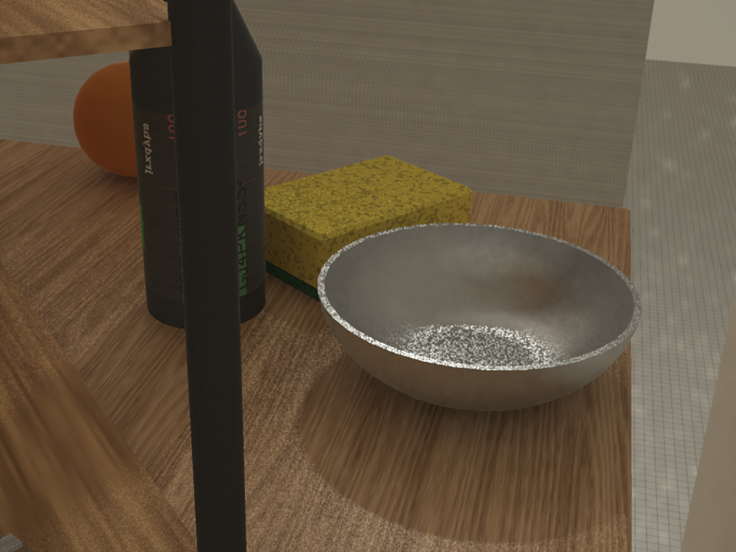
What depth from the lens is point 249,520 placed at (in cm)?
36.8

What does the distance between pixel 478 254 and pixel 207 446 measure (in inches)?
9.54

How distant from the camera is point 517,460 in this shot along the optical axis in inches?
15.93

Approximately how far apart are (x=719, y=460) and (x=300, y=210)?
1.043ft

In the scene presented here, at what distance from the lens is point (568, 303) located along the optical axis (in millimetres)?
486

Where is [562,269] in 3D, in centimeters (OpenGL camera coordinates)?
(9.4, 0.3, -49.3)

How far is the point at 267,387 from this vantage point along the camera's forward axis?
447 mm

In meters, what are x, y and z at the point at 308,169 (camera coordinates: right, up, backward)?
(-0.060, 0.107, -1.036)

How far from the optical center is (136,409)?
1.406 ft

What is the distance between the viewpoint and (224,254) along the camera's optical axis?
0.273 m

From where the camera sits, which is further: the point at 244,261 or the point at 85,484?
the point at 244,261

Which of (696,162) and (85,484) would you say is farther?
(696,162)

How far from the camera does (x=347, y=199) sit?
0.547 m

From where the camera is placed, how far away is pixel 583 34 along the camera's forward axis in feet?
3.012

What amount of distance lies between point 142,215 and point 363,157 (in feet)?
1.814

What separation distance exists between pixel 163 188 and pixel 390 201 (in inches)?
5.30
